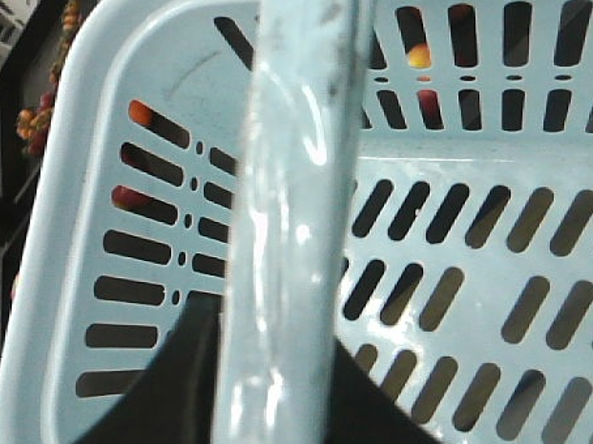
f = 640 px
| more remote of the point at (239, 295) and the point at (581, 427) | The point at (581, 427) |
| d(the point at (425, 188), the point at (397, 383)) | 93 mm |
| more distant: the point at (425, 188) or the point at (136, 278) | The point at (425, 188) |
| Euclidean distance the point at (581, 427) to the point at (136, 17) | 241 mm |
| closer to viewer the point at (448, 325) vs the point at (136, 17) | The point at (136, 17) |
| the point at (397, 383) camera distance | 313 mm |
| d(the point at (448, 325), the point at (239, 295)) | 237 mm |
